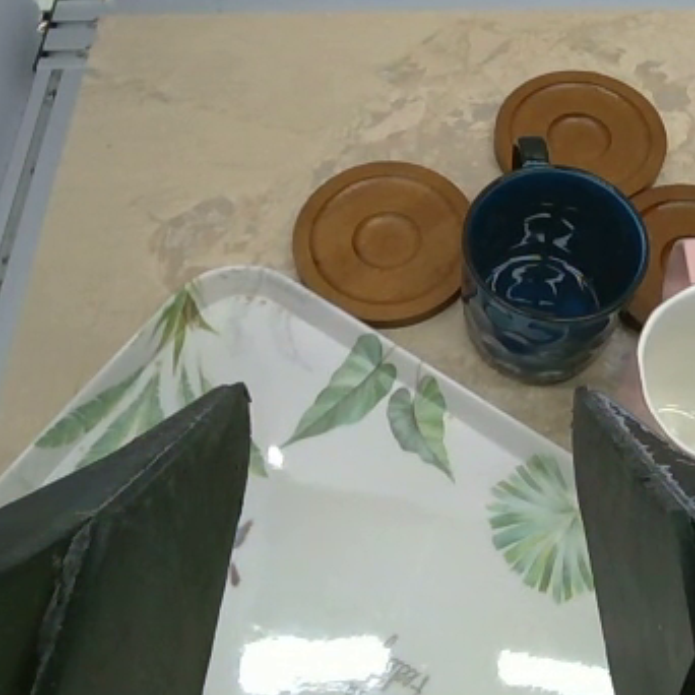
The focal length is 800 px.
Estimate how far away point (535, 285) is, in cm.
43.5
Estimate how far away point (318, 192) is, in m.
0.480
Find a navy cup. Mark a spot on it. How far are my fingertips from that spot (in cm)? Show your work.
Where the fingertips would meet: pixel (407, 404), depth: about 14.8 cm
Navy cup: pixel (549, 267), depth: about 43.4 cm
Forward = object depth - fingertip depth = 43.4 - 14.8 = 28.6 cm
Right of the fingertips: about 6.2 cm
Down from the fingertips: about -2.7 cm
Total distance = sqrt(forward^2 + right^2 + down^2) = sqrt(28.6^2 + 6.2^2 + (-2.7)^2) = 29.4 cm
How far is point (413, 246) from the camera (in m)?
0.466
